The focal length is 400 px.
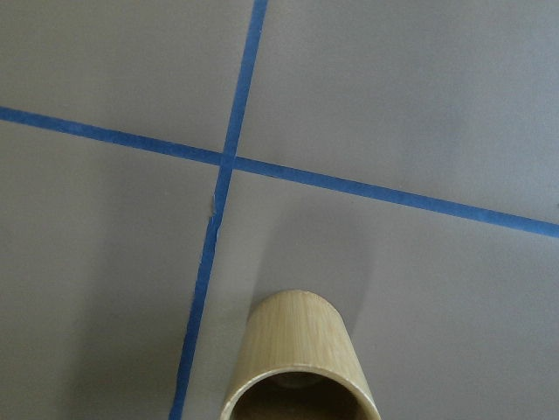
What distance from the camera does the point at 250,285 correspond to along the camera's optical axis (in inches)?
12.49

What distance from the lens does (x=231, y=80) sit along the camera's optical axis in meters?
0.308

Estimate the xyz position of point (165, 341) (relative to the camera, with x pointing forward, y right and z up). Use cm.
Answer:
(32.0, -9.1, -10.5)

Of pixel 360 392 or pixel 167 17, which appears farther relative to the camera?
pixel 167 17

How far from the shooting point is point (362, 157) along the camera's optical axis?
0.310m

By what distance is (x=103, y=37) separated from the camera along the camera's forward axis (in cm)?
30.7

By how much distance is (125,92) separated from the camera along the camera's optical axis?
12.17 inches

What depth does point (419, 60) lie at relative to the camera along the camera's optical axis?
12.03 inches

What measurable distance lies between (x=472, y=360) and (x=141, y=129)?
12.43 inches

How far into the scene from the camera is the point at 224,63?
30.7 centimetres

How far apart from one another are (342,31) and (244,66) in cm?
7.9

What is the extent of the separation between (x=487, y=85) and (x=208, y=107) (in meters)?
0.213

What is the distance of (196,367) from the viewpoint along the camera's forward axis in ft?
1.055

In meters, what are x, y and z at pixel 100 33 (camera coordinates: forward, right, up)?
(0.307, -0.137, 0.133)

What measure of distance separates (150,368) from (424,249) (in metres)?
0.236

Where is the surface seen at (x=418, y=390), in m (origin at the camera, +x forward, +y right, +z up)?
(0.321, 0.110, -0.145)

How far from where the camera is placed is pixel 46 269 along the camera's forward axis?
0.318 meters

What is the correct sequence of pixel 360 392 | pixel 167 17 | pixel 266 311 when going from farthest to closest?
pixel 167 17, pixel 266 311, pixel 360 392

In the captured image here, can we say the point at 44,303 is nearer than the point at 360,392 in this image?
No

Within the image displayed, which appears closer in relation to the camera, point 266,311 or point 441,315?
point 266,311

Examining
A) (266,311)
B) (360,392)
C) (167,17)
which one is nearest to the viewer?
(360,392)

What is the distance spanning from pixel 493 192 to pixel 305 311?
0.570 ft

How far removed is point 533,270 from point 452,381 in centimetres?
10.8
